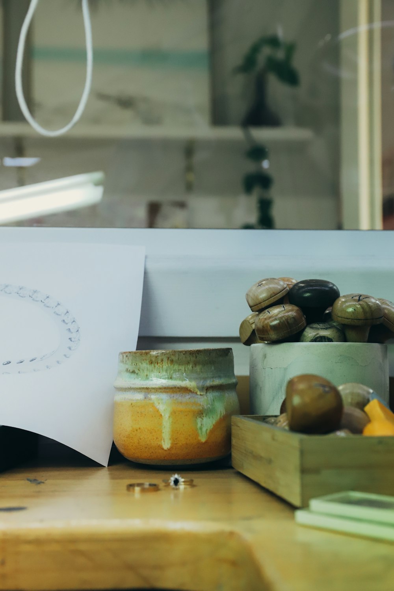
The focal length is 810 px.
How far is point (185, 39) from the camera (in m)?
0.885
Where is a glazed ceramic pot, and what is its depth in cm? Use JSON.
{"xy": [315, 363], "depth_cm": 59.4}
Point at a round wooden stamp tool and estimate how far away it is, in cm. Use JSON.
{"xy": [279, 322], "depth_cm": 59.6}
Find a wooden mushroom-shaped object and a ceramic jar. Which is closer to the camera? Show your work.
Wooden mushroom-shaped object: at (313, 405), depth ≈ 47.9 cm
Ceramic jar: at (175, 405), depth ≈ 58.2 cm
Depths: 47.9 < 58.2
Closer to the camera: wooden mushroom-shaped object
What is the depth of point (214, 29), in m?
0.889
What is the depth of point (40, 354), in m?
0.657
